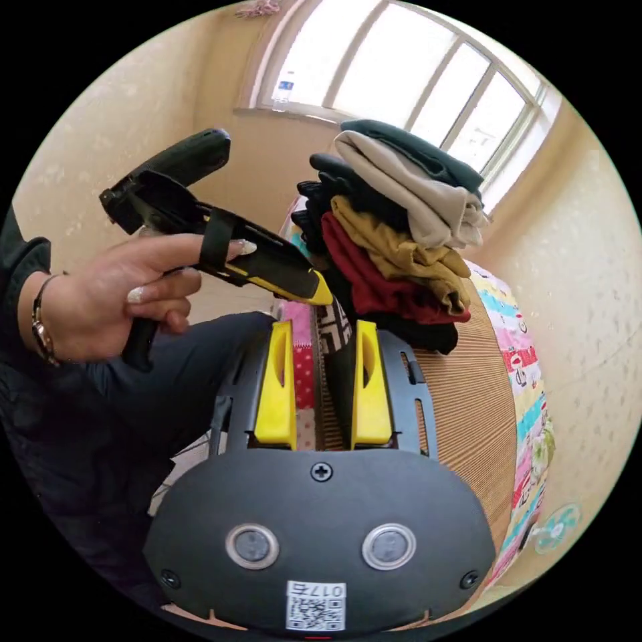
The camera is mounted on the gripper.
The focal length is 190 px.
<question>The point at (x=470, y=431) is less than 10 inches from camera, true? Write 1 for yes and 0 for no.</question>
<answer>0</answer>
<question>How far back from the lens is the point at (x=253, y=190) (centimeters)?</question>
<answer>Close to 118.8 centimeters.</answer>
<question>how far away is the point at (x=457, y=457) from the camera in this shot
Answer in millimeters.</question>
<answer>Its depth is about 394 millimeters.</answer>
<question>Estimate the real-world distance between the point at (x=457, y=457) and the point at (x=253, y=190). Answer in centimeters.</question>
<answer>approx 192.1 centimeters</answer>
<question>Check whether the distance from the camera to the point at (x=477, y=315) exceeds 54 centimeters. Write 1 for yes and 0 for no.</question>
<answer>1</answer>
